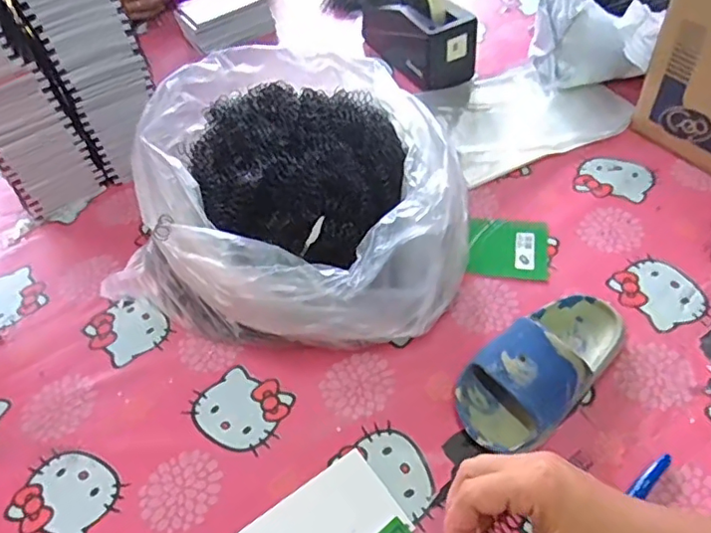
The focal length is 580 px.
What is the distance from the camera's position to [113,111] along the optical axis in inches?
26.55

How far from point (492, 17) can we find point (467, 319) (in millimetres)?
602

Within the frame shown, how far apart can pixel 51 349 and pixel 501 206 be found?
50.0cm

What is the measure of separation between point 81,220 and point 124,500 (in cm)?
37.1

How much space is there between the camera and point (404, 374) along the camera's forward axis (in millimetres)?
524

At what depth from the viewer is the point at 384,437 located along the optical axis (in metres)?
0.488

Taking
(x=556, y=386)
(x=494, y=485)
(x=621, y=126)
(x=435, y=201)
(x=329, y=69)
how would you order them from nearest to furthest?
(x=494, y=485) → (x=556, y=386) → (x=435, y=201) → (x=329, y=69) → (x=621, y=126)

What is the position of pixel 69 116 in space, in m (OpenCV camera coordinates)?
(-0.322, -0.169, 0.650)

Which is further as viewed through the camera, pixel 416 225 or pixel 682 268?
pixel 682 268

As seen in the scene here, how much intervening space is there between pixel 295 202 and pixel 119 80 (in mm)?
309

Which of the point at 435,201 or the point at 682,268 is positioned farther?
the point at 682,268

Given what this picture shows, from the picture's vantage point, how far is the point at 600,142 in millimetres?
705

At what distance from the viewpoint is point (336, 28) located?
963 millimetres

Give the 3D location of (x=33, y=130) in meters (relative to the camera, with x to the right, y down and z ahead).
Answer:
(-0.354, -0.150, 0.635)

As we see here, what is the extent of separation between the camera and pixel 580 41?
0.719 meters

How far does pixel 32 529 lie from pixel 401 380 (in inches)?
12.83

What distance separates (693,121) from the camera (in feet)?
2.080

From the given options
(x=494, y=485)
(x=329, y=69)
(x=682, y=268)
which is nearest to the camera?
(x=494, y=485)

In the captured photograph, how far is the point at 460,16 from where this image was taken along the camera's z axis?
753 millimetres

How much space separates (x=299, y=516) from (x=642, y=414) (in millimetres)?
294

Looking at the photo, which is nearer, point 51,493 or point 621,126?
point 51,493

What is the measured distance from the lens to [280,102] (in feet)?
1.925

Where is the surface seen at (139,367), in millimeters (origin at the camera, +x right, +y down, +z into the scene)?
(-208, 97, 557)
